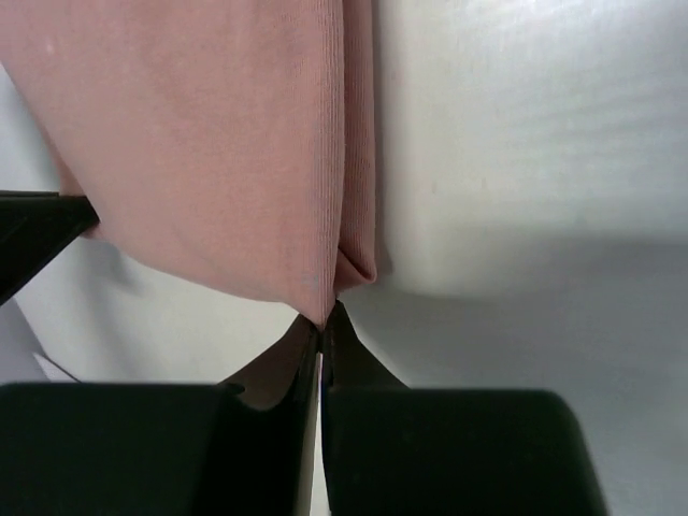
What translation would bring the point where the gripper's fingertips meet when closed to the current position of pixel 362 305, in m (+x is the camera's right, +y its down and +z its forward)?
(0.013, -0.002, 0.004)

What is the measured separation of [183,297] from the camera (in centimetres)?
24.5

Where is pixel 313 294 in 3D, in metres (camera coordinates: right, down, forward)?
(-0.010, 0.009, 0.134)

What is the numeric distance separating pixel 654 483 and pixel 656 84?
0.334 ft

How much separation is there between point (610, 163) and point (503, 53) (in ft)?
0.107

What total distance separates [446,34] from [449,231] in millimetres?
49

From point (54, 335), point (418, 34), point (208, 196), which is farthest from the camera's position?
point (54, 335)

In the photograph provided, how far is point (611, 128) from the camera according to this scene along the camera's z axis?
0.085m

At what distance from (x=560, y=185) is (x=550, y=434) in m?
0.078

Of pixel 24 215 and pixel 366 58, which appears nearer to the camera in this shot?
pixel 366 58

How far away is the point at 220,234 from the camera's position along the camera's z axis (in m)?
0.172

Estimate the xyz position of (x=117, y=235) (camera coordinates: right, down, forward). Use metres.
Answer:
(-0.131, -0.016, 0.241)

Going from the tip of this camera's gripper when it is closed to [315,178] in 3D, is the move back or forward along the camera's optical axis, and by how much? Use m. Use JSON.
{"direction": "back", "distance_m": 0.023}

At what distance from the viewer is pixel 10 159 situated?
0.340 m

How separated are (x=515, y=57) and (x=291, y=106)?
0.207 ft

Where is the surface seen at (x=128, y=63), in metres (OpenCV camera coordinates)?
(-0.088, -0.081, 0.169)

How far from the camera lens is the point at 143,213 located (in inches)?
8.24

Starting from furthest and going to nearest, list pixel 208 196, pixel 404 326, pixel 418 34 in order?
pixel 208 196 → pixel 404 326 → pixel 418 34

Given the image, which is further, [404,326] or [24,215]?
[24,215]

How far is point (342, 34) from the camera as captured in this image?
0.107 m

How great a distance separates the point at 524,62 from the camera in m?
0.089

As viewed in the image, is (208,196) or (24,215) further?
(24,215)

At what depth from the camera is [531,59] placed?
8.8 cm

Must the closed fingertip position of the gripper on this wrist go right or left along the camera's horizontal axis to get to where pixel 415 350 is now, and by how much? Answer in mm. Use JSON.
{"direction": "right", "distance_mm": 31}

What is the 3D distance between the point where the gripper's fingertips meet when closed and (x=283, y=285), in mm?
18

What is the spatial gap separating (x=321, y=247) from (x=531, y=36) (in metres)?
0.076

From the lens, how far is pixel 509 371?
0.412 feet
